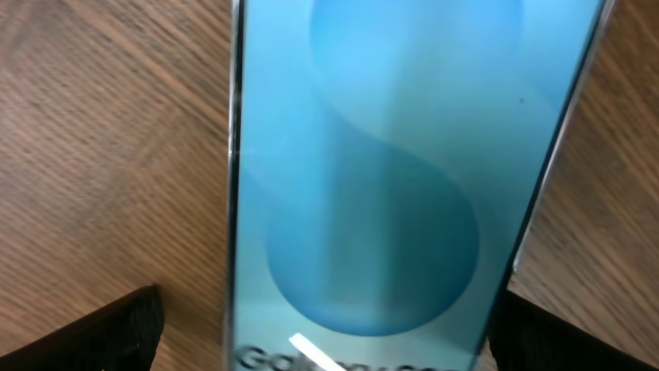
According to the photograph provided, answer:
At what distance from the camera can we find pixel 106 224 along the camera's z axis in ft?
0.297

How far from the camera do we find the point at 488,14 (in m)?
0.066

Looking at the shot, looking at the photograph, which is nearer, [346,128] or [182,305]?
[346,128]

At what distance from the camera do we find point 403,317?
0.089 meters

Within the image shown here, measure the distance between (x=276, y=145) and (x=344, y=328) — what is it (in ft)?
0.170

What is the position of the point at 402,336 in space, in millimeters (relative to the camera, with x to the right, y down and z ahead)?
(20, 41, 91)

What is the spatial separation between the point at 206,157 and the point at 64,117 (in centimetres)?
3.5

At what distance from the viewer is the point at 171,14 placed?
7.4cm

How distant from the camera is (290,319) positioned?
3.55 inches

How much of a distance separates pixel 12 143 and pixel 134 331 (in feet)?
0.182

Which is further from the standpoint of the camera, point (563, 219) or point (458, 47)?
point (563, 219)

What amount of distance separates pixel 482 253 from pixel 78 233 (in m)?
0.107

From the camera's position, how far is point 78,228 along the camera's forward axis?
9.1 cm

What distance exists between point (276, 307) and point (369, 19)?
7.2 cm

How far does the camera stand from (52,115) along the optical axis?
81 mm

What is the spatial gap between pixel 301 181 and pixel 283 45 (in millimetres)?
29

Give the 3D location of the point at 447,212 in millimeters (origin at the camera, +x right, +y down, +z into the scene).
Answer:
(28, 6, 81)

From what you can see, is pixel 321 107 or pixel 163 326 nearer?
pixel 321 107

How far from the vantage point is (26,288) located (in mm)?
97

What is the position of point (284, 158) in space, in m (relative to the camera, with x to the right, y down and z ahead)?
(-0.010, -0.006, 0.077)

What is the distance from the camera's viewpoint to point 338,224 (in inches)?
3.20
